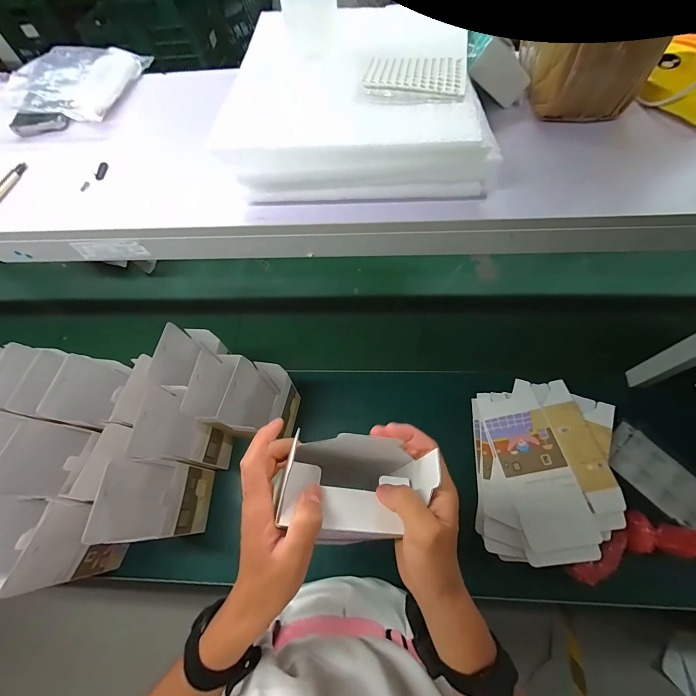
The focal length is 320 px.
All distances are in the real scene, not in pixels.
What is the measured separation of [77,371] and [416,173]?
25.41 inches

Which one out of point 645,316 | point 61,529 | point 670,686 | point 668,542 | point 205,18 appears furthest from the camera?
point 205,18

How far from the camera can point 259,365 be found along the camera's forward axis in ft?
2.004

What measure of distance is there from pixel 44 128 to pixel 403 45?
563mm

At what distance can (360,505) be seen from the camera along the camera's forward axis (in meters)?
0.281

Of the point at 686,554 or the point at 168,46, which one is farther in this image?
the point at 168,46

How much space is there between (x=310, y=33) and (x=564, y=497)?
0.808 m

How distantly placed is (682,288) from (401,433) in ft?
2.558

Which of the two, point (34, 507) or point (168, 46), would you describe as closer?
point (34, 507)

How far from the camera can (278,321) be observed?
2.961ft

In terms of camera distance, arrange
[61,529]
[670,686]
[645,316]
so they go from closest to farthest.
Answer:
1. [61,529]
2. [645,316]
3. [670,686]

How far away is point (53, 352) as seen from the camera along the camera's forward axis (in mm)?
575

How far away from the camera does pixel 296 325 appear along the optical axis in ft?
2.998

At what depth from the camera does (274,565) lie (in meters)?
0.245

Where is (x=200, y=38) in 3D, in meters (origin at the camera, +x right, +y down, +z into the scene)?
(-0.732, -1.533, 1.588)

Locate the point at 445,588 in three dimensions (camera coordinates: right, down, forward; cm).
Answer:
(7.7, 19.0, 25.4)

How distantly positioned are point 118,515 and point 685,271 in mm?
1151

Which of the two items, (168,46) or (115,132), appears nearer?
(115,132)

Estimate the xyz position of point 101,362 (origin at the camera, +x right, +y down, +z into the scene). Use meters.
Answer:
(-0.460, 0.028, 0.599)

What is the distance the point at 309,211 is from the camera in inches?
15.89

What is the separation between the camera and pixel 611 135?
442 mm

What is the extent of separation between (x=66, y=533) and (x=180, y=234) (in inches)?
19.36

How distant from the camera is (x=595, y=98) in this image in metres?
0.415
